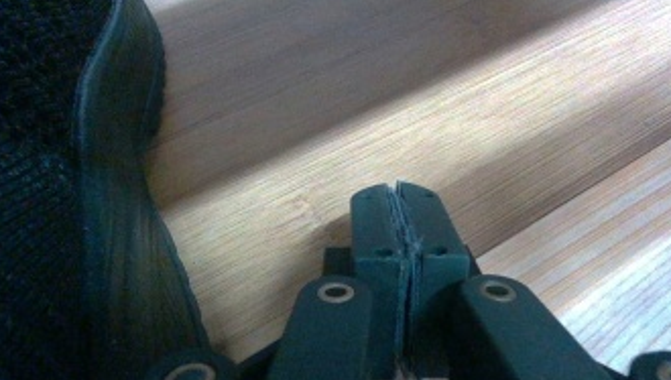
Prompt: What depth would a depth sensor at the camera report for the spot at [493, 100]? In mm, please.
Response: 144 millimeters

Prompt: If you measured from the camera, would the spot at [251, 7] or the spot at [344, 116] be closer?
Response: the spot at [344, 116]

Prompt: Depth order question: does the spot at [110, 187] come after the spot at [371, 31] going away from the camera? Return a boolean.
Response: false

